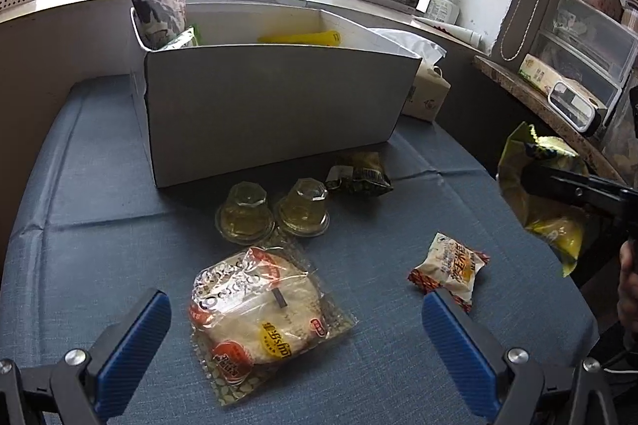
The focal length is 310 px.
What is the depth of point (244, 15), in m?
0.357
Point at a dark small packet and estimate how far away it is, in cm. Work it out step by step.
Location: (357, 174)
Opposite edges: (328, 174), (385, 174)
Size in pixels = 385 - 328 = 57 px
True size ≈ 5.3 cm
Distance = focal length · true size / size in pixels = 310 · 5.3 / 57 = 28.8 cm
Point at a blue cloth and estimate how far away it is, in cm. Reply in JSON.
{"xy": [368, 420], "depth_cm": 14.7}
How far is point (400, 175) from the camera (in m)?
0.333
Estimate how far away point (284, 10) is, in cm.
38.0
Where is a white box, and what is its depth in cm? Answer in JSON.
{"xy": [233, 102], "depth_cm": 22.5}
